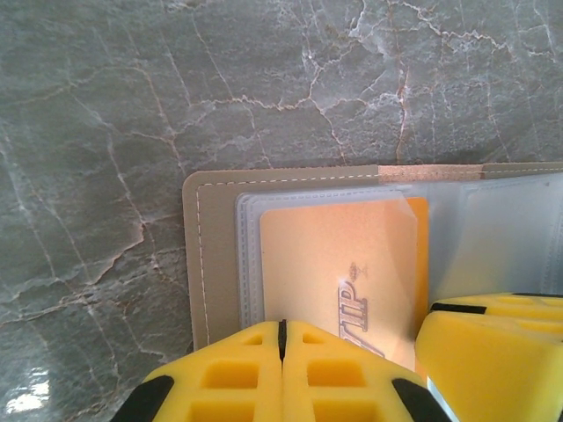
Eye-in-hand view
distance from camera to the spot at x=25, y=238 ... 7.8 cm
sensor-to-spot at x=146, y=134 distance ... 8.5 cm
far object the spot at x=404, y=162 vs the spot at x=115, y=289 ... the spot at x=404, y=162
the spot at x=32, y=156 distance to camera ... 7.7 cm
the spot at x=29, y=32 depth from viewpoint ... 7.4 cm
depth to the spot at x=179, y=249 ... 9.1 cm
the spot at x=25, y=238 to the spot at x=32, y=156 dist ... 1.9 cm
